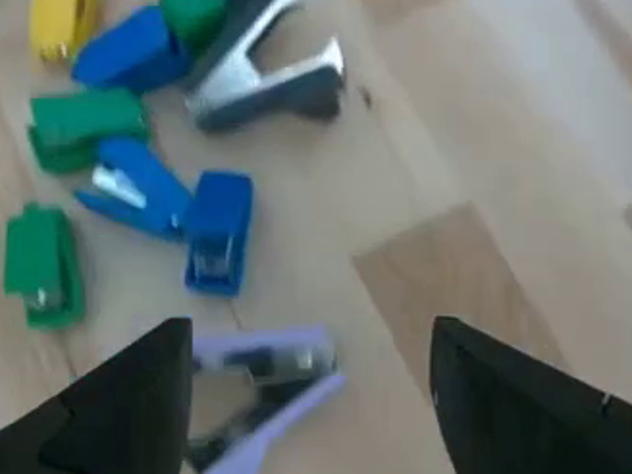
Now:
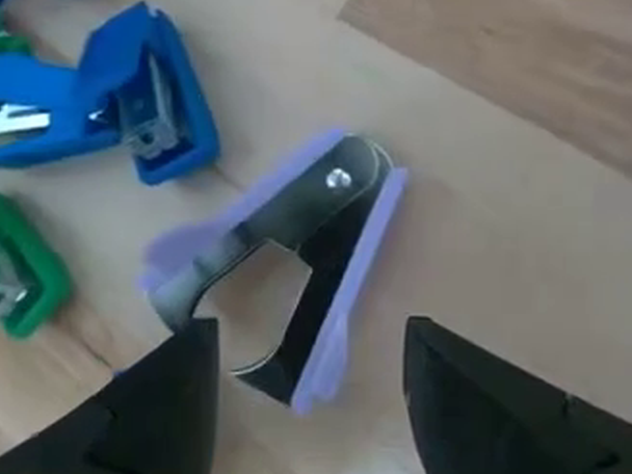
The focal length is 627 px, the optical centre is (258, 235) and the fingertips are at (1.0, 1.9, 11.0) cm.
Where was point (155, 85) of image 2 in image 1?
[230, 237]
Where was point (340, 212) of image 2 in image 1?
[295, 381]
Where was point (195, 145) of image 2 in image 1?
[230, 284]
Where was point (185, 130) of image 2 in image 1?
[232, 273]
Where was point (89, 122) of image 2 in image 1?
[170, 225]
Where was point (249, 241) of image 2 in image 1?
[236, 365]
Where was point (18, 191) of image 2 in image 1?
[77, 221]
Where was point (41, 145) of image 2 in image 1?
[125, 214]
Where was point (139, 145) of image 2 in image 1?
[201, 263]
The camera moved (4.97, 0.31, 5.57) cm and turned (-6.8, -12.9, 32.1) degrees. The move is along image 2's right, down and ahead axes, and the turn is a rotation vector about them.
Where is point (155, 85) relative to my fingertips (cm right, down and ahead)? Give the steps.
In image 1: (230, 237)
Lens distortion: small
Without the rotation = (230, 237) rotated by (6.8, 12.9, -32.1) degrees = (350, 141)
Disparity in x = 350 − 155 = 195 px
Pixels from centre = 350 − 258 = 92 px
Depth = (focal length × move right − pixels from centre × move ahead) / disparity = (627 × 4.97 − 92 × 5.57) / 195 = (3116.19 − 512.44) / 195 = 2603.75 / 195 = 13.4 cm
Right of the camera = (x − centre x) × depth / focal length = (155 − 258) × 13.4 / 627 = -2.2 cm
Down from the camera = (y − centre y) × depth / focal length = (85 − 235) × 13.4 / 627 = -3.2 cm
Offset = (right, down, depth) − fingertips = (-2.2, -3.2, 13.4) − (1.0, 1.9, 11.0) = (-3.2, -5.1, 2.4) cm
Between the fingers? no
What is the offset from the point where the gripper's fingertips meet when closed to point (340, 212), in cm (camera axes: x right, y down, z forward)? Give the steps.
In image 1: (295, 381)
Lens distortion: small
Without the rotation = (295, 381) rotated by (6.8, 12.9, -32.1) degrees = (487, 231)
Disparity in x = 487 − 340 = 147 px
Pixels from centre = 487 − 258 = 229 px
Depth = (focal length × move right − pixels from centre × move ahead) / disparity = (627 × 4.97 − 229 × 5.57) / 147 = (3116.19 − 1275.53) / 147 = 1840.66 / 147 = 12.5 cm
Right of the camera = (x − centre x) × depth / focal length = (340 − 258) × 12.5 / 627 = 1.6 cm
Down from the camera = (y − centre y) × depth / focal length = (212 − 235) × 12.5 / 627 = -0.5 cm
Offset = (right, down, depth) − fingertips = (1.6, -0.5, 12.5) − (1.0, 1.9, 11.0) = (0.6, -2.4, 1.5) cm
Between the fingers? no
